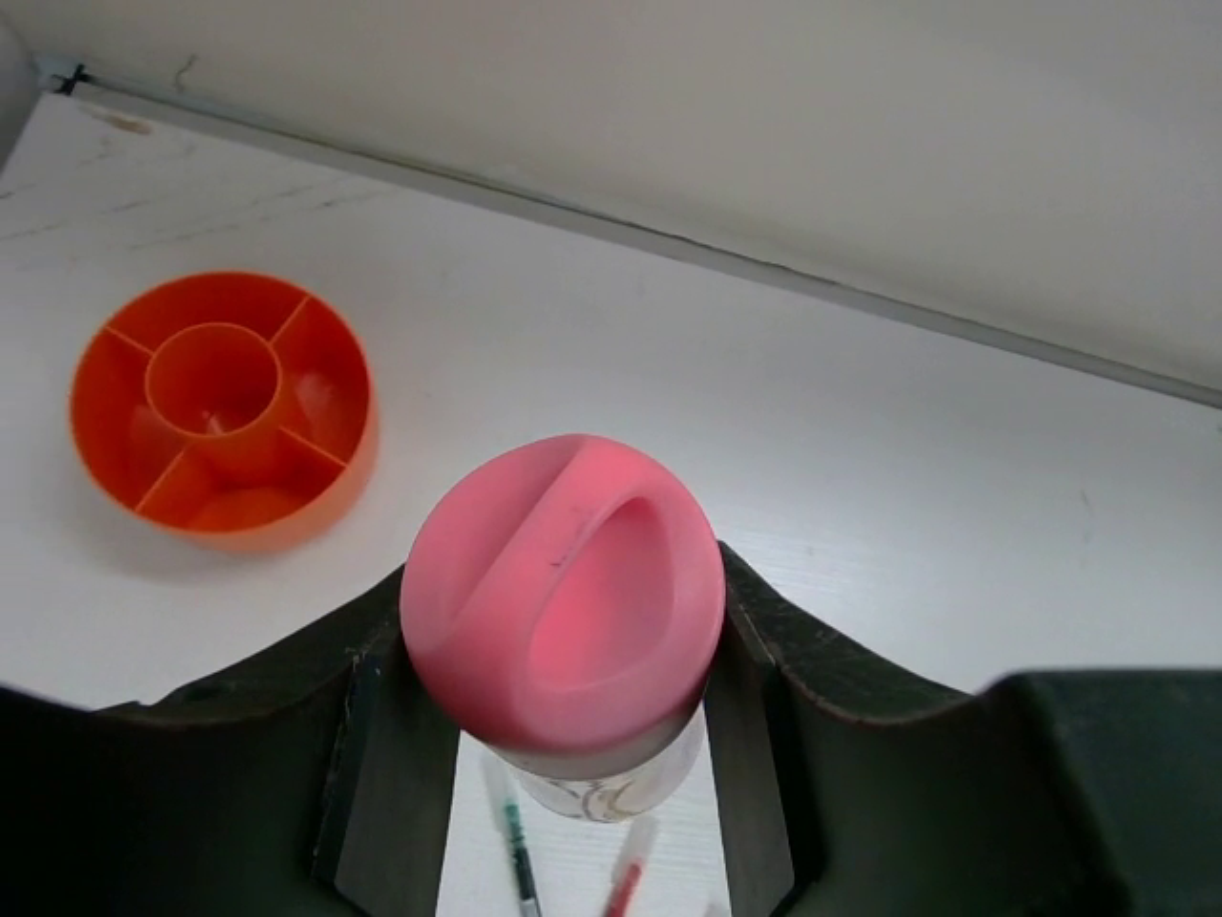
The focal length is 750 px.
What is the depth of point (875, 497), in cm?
56.8
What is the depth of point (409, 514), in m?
0.49
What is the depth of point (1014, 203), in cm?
51.1
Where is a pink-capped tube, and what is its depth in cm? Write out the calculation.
Location: (564, 612)
Edge pixels: (514, 451), (613, 748)
Size in pixels = sqrt((613 - 514)^2 + (748 - 451)^2) = 313 px
True size: about 3.9 cm
Distance from the camera = focal length * true size / size in pixels = 750 * 3.9 / 313 = 9.3 cm
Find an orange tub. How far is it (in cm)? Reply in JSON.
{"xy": [220, 411], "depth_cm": 42.0}
